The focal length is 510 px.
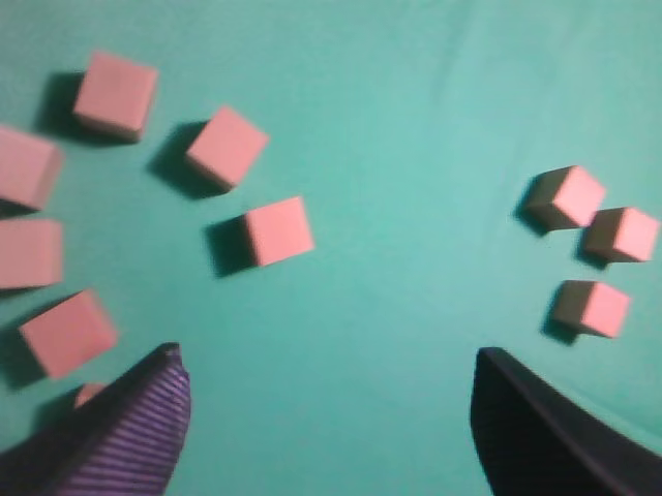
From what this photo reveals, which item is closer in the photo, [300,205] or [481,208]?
[300,205]

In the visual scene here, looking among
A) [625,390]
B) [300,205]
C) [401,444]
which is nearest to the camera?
[300,205]

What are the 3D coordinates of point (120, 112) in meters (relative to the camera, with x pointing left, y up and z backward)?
(0.100, 0.055, -0.239)

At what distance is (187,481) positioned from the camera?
0.275 meters

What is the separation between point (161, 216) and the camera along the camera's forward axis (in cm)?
27.3

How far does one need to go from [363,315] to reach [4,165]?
7.94 inches

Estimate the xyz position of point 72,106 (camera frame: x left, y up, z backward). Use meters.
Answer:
(0.132, 0.062, -0.259)

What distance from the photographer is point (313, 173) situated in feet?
0.983

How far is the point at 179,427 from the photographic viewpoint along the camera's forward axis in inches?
4.33

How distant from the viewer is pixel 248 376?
11.28 inches

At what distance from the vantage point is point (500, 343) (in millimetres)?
342

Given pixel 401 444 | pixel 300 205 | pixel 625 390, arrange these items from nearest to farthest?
pixel 300 205 < pixel 401 444 < pixel 625 390

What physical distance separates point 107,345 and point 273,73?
16.8 centimetres

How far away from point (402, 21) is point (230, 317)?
209 mm

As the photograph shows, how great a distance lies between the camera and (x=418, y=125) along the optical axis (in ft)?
1.063

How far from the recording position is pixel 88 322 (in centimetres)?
23.4

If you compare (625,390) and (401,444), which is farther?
(625,390)

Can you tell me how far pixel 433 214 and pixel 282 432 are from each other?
162 mm

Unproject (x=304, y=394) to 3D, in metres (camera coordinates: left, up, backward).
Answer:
(0.017, -0.097, -0.298)

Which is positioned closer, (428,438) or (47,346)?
(47,346)

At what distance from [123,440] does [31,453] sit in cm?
1.5

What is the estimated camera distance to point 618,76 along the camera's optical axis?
0.372 m
